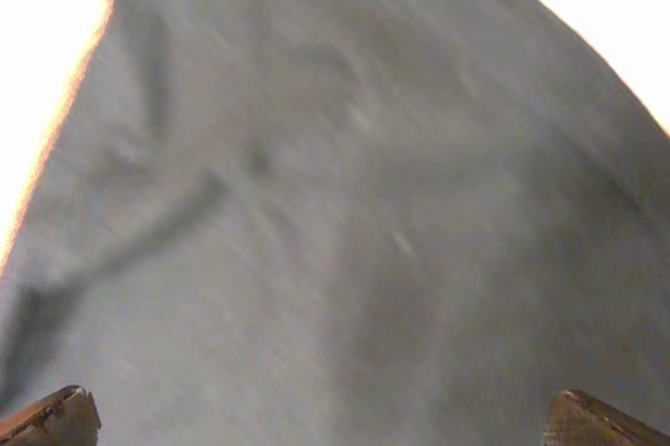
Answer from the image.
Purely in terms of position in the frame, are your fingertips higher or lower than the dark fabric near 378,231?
The fingertips are lower in the frame.
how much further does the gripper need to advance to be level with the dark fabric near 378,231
Around 9.1cm forward.
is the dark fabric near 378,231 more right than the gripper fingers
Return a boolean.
True
